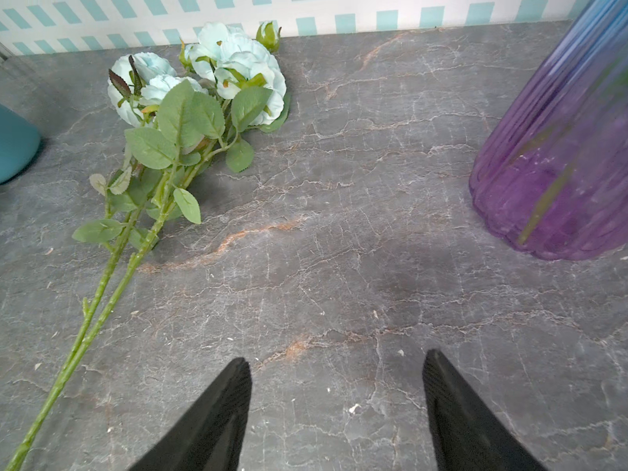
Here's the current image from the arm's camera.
- How far is the purple-blue vase near (598, 148) from my fingertips? I need it in inches.
- about 6.7 in
